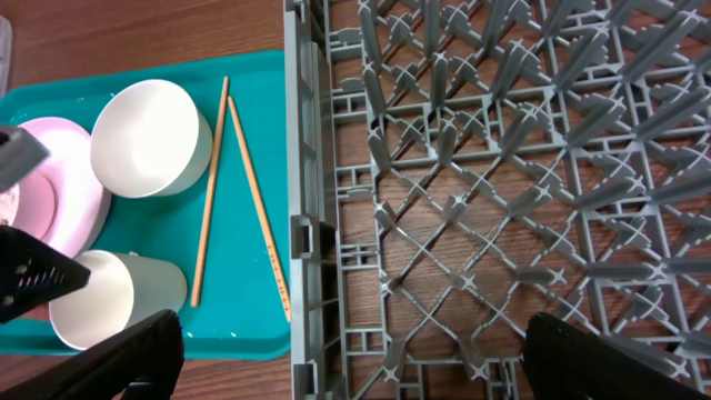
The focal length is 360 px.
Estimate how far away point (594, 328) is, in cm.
27.2
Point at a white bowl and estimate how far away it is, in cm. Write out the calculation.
Location: (151, 135)
Endpoints: (92, 138), (211, 138)
Apparent size = 211 - 92 = 119 px
True size ≈ 11.8 cm
Distance from the camera = focal length × true size / apparent size = 360 × 11.8 / 119 = 35.7 cm
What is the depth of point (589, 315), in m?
0.278
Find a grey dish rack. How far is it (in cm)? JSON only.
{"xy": [628, 81], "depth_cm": 29.7}
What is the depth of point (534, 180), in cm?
30.4
